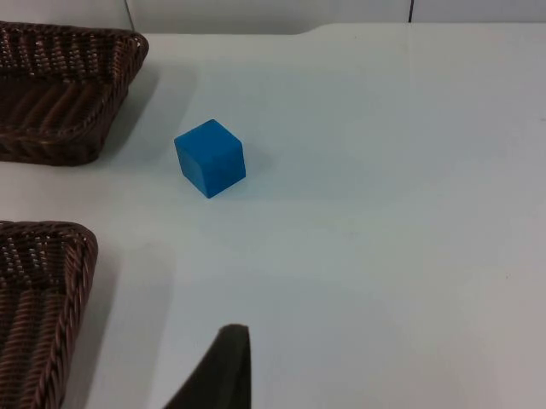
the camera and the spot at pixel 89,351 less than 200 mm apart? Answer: no
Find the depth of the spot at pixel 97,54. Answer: ~62.4 cm
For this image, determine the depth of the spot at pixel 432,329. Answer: ~41.9 cm
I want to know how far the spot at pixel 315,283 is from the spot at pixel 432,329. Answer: ~10.2 cm
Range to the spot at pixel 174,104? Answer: ~63.1 cm
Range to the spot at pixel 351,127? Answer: ~58.6 cm
